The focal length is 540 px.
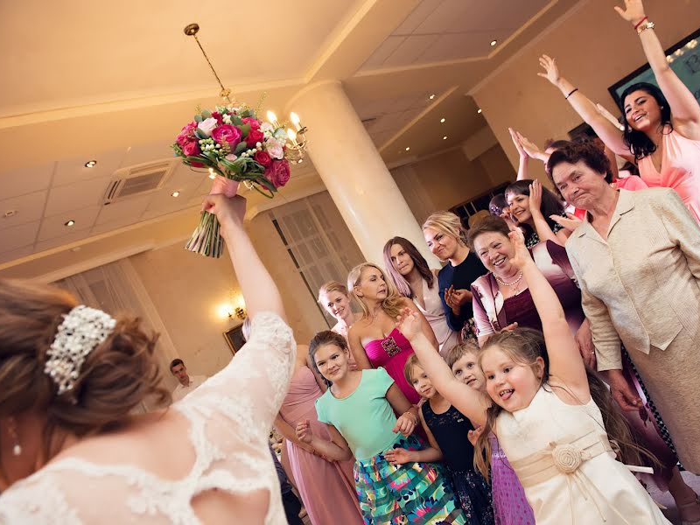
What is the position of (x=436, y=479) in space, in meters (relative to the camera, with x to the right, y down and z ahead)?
(0.42, 1.05, 2.62)

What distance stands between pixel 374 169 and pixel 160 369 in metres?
4.74

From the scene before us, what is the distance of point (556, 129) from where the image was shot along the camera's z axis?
7384mm

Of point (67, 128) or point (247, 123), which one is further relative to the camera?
point (67, 128)

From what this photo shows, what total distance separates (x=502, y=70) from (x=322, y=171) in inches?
147

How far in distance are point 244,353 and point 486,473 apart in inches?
57.7

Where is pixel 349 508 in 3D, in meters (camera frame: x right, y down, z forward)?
(0.00, 1.63, 3.61)

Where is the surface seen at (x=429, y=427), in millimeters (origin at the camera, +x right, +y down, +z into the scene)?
(388, 807, 2662)

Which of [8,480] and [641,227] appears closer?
[8,480]

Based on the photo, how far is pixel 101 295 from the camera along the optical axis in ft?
25.2

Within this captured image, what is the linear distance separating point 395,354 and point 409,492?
3.02ft

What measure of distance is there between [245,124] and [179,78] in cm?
260

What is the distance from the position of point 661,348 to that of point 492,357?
26.7 inches

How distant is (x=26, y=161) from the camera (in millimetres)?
4206

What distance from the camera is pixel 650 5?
6317 mm

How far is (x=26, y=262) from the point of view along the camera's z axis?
6.48 metres

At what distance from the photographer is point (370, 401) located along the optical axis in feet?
9.65

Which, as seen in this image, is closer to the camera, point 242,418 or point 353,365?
point 242,418

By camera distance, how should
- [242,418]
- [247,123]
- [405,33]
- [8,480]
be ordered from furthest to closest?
[405,33]
[247,123]
[242,418]
[8,480]

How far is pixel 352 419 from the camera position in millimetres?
2957

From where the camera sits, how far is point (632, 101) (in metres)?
3.06

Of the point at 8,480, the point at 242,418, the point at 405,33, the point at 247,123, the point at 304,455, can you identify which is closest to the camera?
the point at 8,480

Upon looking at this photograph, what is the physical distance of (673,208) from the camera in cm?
205
